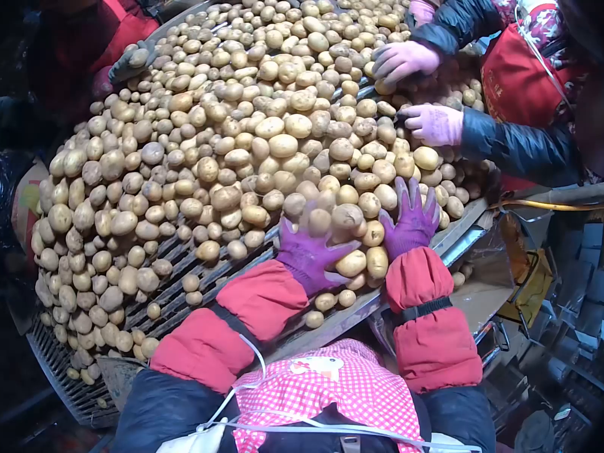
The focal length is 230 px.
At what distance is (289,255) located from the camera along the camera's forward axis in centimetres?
39.3

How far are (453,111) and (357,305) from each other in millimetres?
425

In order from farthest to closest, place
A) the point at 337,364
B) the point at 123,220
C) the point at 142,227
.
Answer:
the point at 142,227, the point at 123,220, the point at 337,364

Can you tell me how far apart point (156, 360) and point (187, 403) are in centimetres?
8.4

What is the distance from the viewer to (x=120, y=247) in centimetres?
41.9

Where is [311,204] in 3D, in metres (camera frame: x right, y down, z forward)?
(0.015, -0.038, 0.396)

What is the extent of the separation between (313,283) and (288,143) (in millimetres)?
252

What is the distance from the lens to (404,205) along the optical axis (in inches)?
15.11

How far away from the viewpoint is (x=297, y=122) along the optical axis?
15.42 inches

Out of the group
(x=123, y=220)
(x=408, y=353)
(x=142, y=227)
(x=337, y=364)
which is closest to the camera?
(x=337, y=364)

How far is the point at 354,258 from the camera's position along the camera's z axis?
39.9 centimetres

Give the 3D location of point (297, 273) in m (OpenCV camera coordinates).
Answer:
(-0.007, 0.078, 0.380)

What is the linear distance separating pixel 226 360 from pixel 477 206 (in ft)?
1.870

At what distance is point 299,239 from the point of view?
0.395 metres

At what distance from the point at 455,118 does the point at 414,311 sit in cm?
35.8

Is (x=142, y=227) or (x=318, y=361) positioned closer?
(x=318, y=361)

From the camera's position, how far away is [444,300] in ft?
1.023

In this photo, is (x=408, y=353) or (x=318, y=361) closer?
(x=318, y=361)

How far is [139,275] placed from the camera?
0.417m

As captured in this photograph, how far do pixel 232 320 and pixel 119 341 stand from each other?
377mm

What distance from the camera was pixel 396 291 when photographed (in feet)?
1.143

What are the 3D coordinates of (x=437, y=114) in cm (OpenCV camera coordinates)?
(25.7, -21.2, 35.0)

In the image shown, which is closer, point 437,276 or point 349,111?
point 437,276
